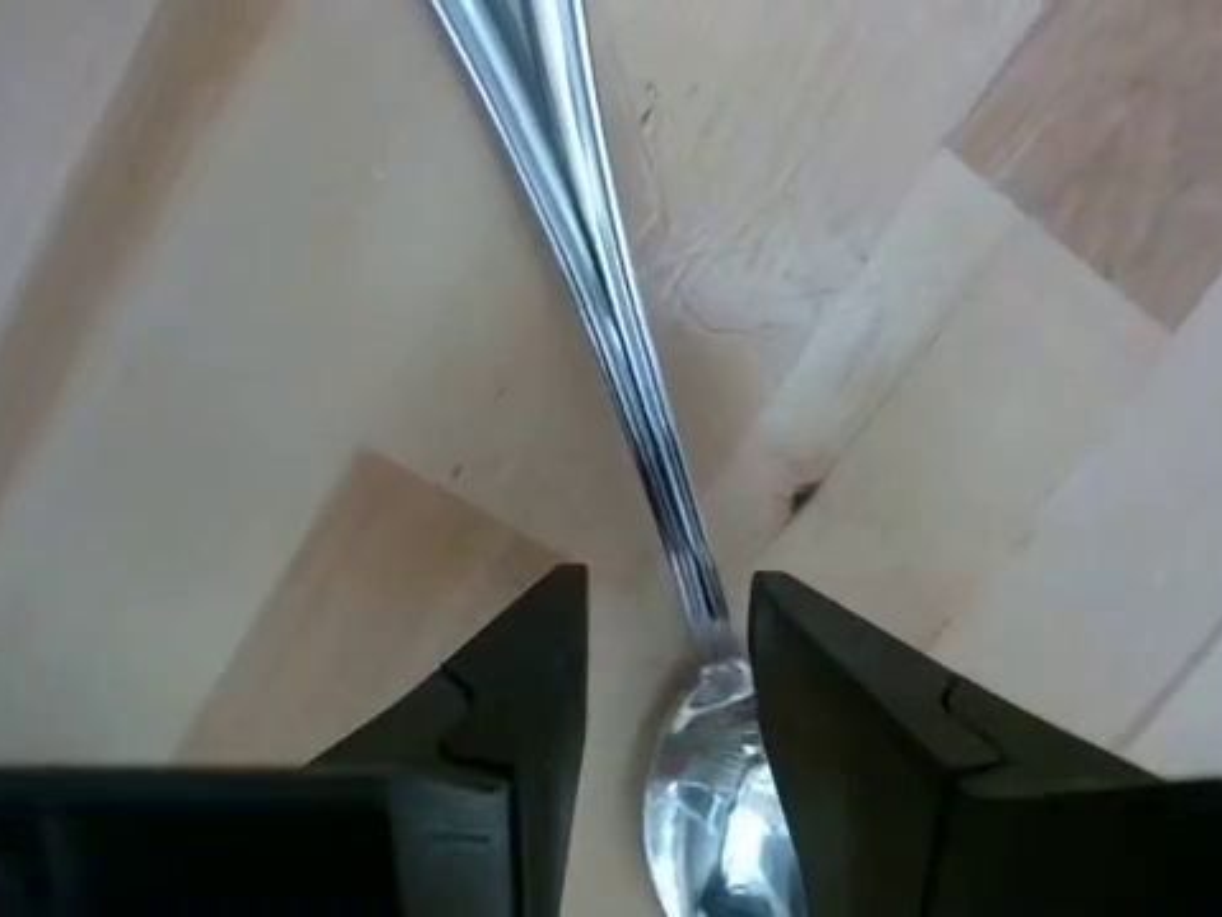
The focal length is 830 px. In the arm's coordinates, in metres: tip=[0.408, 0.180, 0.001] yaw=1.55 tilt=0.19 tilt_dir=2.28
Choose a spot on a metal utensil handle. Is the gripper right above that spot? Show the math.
Metal utensil handle: pixel (558, 151)
Spot straight below the gripper: (661, 578)
Gap right in the image: about -0.014 m
Gap up in the image: about 0.057 m
Image right, in the arm's axes = (cos(yaw), sin(yaw)) = (cos(1.55), sin(1.55)) = (0.021, 1.000)
Image up, in the arm's axes = (-sin(yaw), cos(yaw)) = (-1.000, 0.021)
Move = gap right * image right + gap up * image up = -0.014 * (0.021, 1.000) + 0.057 * (-1.000, 0.021) = (-0.057, -0.013) m
New position = tip + move = (0.408, 0.180) + (-0.057, -0.013) = (0.351, 0.167) m
Length of the move = sqrt((-0.057)^2 + (-0.013)^2) = 0.058 m
Lined up (within 0.02 m)? 0.058 >= 0.02, so no
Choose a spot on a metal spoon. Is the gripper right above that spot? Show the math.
Metal spoon: pixel (724, 864)
Spot straight below the gripper: (661, 578)
Gap right in the image: about 0.011 m
Gap up in the image: about -0.047 m
Image right, in the arm's axes = (cos(yaw), sin(yaw)) = (cos(1.55), sin(1.55)) = (0.021, 1.000)
Image up, in the arm's axes = (-sin(yaw), cos(yaw)) = (-1.000, 0.021)
Move = gap right * image right + gap up * image up = 0.011 * (0.021, 1.000) + (-0.047) * (-1.000, 0.021) = (0.047, 0.010) m
New position = tip + move = (0.408, 0.180) + (0.047, 0.010) = (0.455, 0.190) m
Length of the move = sqrt(0.047^2 + 0.010^2) = 0.048 m
Lined up (within 0.02 m)? 0.048 >= 0.02, so no
